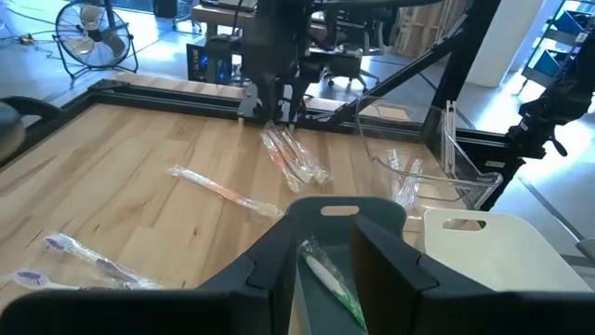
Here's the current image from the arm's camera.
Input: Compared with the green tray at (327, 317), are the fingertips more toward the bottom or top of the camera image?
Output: top
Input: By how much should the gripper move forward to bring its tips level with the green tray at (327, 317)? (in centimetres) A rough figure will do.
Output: 14 centimetres
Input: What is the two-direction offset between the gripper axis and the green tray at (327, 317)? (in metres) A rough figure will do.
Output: 0.02 metres to the right, 0.20 metres down
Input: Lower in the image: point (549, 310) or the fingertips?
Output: point (549, 310)
